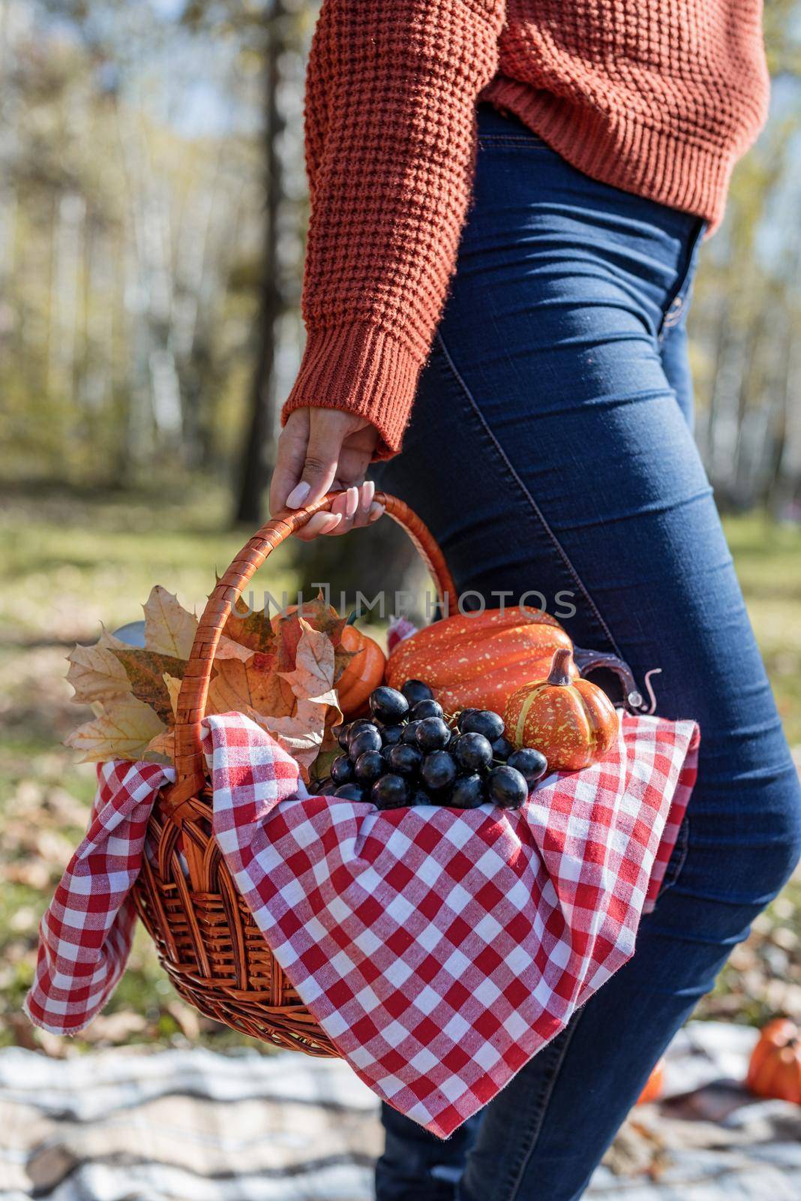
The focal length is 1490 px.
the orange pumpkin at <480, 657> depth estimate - 113.6 centimeters
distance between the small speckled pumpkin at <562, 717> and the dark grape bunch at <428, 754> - 9.8 centimeters
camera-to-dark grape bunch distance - 102.6 centimeters
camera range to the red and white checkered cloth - 96.6 centimeters
